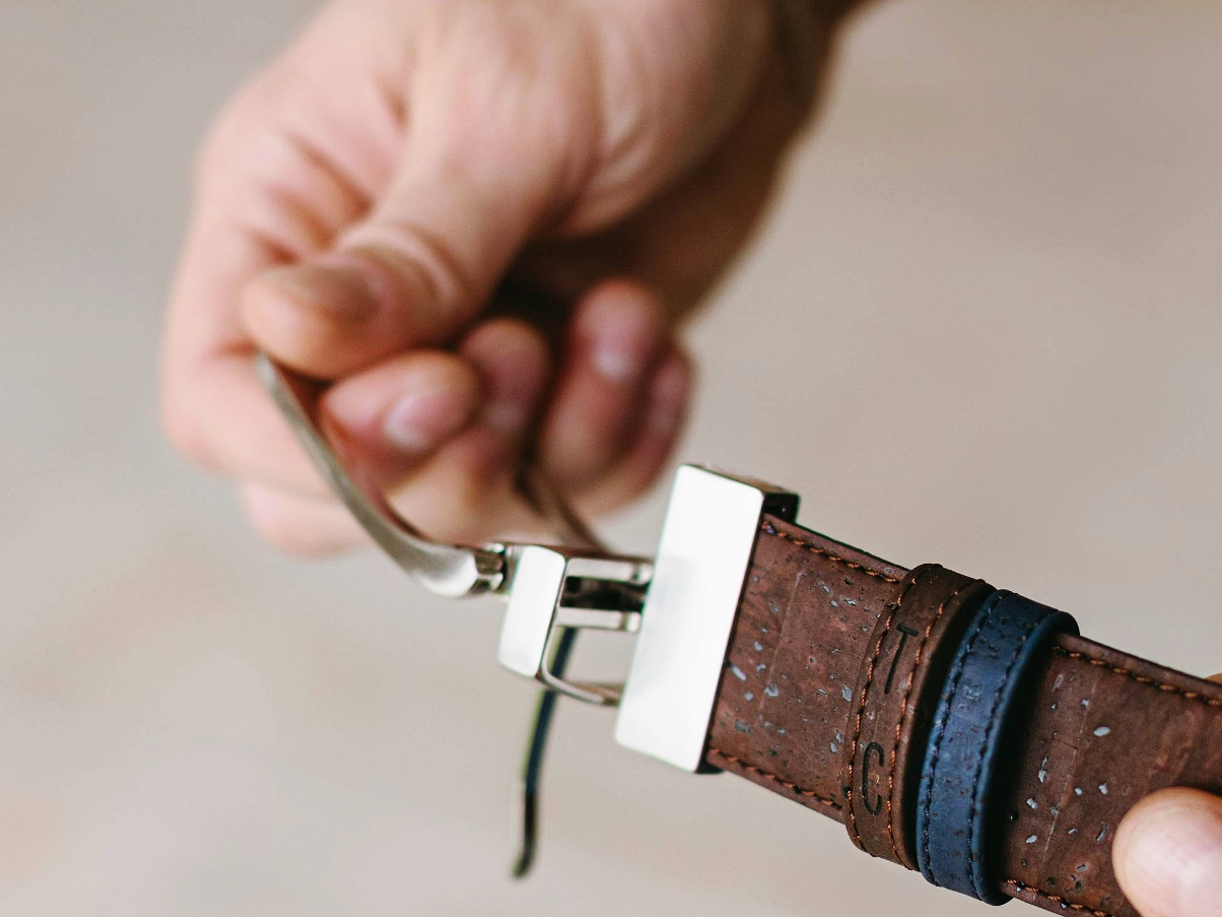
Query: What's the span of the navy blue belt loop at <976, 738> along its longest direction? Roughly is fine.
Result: about 35 millimeters
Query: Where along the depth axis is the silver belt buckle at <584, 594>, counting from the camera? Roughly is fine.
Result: about 348 millimeters
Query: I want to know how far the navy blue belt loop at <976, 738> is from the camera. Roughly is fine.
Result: about 313 millimeters
